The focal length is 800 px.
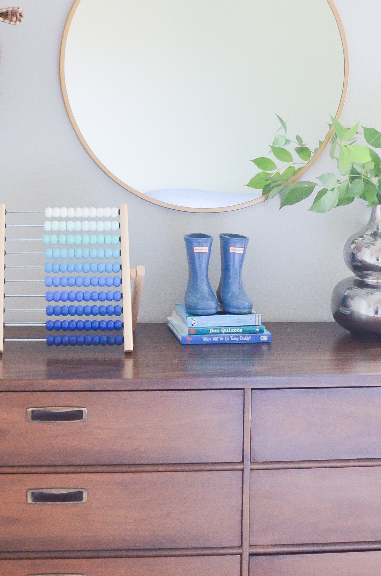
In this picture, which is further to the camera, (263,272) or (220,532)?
(263,272)

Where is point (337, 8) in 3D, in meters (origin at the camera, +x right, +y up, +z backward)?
(0.39, 0.75, -2.12)

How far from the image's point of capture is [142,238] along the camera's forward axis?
84.8 inches

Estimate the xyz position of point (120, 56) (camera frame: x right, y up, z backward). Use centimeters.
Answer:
(-18, 59, -206)

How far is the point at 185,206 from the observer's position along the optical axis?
2.14m

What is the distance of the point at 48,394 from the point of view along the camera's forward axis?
1.64 m

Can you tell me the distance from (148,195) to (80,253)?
1.09 ft

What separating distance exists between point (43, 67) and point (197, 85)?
39cm

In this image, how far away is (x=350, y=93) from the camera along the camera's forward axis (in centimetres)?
216

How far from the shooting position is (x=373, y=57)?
216cm

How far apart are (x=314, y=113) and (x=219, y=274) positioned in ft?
1.66

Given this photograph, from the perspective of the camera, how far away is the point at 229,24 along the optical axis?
2087mm

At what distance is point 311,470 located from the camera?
5.61ft

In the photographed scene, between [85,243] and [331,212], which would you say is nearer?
[85,243]

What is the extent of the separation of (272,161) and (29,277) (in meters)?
0.70

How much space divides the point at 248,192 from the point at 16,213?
1.99 ft

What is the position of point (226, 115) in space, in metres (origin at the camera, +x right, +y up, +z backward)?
(0.09, 0.45, -2.11)

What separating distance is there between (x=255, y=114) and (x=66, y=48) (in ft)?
1.69

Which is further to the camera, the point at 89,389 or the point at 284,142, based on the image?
the point at 284,142

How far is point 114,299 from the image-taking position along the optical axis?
1.85 m

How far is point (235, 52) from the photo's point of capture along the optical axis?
210 centimetres
